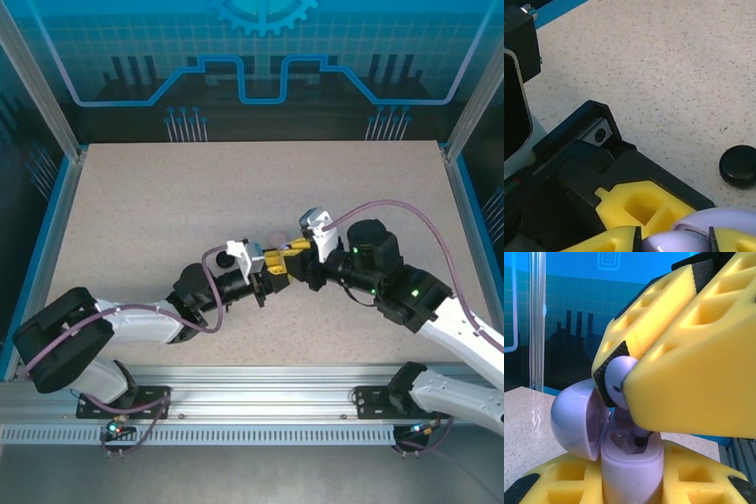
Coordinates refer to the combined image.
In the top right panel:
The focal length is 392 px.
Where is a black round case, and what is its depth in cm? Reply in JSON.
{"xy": [741, 166], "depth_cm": 40.6}
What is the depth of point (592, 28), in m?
0.65
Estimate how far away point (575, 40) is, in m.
0.64
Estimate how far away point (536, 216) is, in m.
0.14
